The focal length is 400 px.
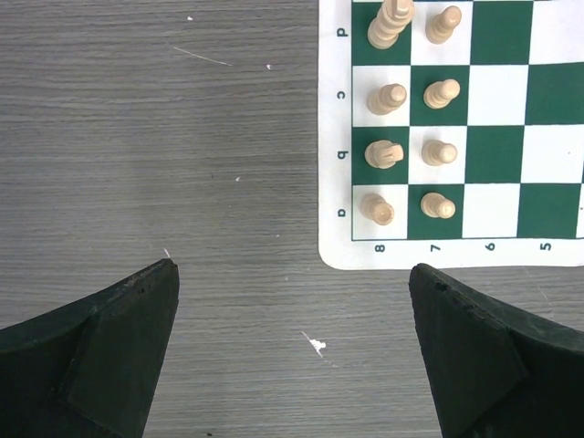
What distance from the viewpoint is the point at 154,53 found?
9.66 inches

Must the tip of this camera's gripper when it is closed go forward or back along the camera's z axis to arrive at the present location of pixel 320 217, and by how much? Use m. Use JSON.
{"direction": "forward", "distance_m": 0.111}

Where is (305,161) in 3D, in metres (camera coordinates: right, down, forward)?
(0.009, -0.037, 0.255)

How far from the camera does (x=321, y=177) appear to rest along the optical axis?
0.839 ft

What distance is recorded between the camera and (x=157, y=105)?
0.822 ft

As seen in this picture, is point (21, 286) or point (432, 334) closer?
point (432, 334)

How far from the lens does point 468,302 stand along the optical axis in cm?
9.9

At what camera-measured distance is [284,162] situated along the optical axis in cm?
25.5

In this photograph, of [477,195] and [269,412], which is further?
[269,412]

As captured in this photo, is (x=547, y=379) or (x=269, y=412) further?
(x=269, y=412)

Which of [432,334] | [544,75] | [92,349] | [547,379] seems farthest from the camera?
[544,75]

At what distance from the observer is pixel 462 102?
0.246 meters

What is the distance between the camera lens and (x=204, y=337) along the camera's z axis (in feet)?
0.908

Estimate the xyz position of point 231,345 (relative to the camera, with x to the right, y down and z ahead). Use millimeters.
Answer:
(-43, 89, 277)

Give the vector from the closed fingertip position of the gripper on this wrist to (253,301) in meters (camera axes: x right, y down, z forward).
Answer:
(-0.027, 0.038, 0.122)

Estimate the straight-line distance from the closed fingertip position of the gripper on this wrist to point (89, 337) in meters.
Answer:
0.077

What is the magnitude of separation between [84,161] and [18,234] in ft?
0.228

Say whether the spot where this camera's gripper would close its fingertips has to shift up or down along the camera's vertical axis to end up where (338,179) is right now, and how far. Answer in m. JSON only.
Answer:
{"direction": "up", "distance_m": 0.044}

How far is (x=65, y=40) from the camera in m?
0.245

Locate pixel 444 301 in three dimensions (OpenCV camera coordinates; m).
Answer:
(0.044, 0.024, 0.112)

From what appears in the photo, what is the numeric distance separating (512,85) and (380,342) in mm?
190

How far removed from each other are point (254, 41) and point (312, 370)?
22.3cm

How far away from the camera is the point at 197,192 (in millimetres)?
259

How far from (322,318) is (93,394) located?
0.198m

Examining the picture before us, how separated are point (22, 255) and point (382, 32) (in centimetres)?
27.2

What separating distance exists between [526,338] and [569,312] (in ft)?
0.816

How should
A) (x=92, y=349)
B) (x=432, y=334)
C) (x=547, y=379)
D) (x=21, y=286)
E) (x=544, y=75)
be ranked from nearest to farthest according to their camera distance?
1. (x=547, y=379)
2. (x=92, y=349)
3. (x=432, y=334)
4. (x=544, y=75)
5. (x=21, y=286)
